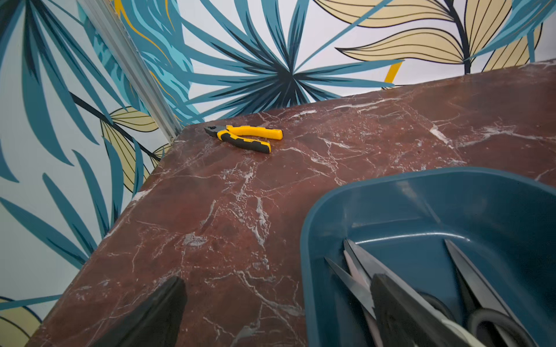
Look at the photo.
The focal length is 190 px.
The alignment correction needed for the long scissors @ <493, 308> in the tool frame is 5.5 in to the right and 1.7 in down.
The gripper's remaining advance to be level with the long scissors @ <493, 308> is 0.5 in.
